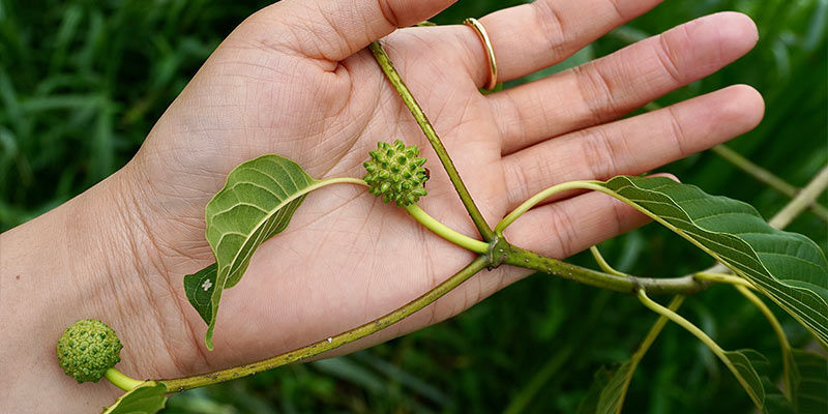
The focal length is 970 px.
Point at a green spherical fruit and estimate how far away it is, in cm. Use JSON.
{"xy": [88, 350], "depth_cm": 24.6}
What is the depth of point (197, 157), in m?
0.268
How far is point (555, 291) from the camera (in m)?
0.422
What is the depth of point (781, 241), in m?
0.249
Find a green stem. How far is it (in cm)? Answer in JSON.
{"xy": [332, 339], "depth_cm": 23.9}
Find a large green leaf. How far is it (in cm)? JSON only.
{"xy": [245, 224], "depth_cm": 23.0}
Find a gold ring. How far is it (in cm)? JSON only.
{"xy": [488, 50], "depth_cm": 30.3}
